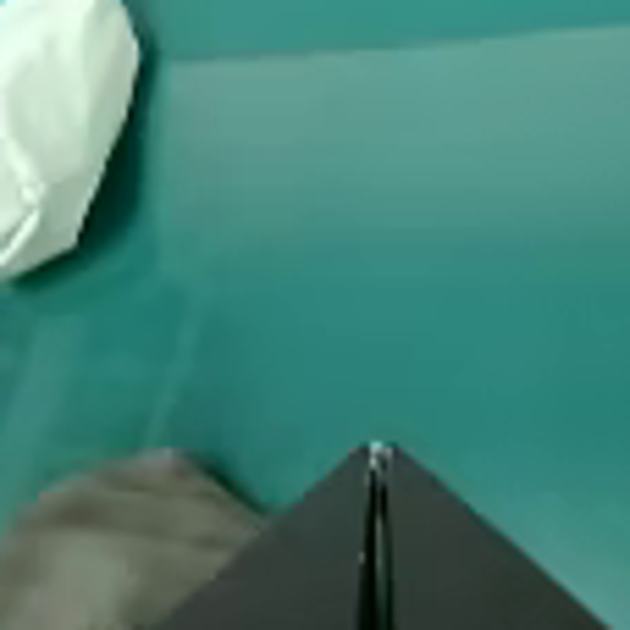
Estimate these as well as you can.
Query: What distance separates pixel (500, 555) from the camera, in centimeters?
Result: 13.4
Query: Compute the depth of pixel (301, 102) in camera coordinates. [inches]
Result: 29.5
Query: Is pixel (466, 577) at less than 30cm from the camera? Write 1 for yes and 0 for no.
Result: 1
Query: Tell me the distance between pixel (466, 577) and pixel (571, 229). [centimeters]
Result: 51.9
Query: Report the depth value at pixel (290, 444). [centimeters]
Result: 64.9
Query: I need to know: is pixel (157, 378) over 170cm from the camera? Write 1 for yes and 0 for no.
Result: 0
